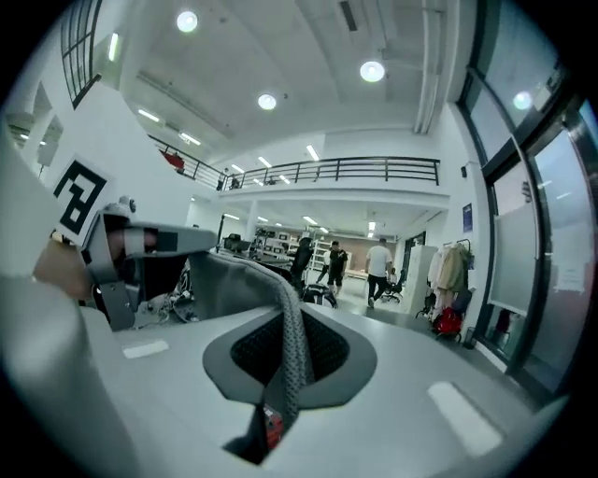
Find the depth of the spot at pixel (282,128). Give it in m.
4.31 meters
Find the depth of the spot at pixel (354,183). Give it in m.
2.93 meters
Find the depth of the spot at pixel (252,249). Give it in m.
2.33 meters
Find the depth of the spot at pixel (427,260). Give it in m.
2.43 meters
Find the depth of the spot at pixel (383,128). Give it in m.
2.95 meters
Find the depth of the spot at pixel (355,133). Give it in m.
3.40 meters
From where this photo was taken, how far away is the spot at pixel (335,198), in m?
3.18 meters
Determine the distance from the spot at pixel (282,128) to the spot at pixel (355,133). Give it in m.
2.53 meters
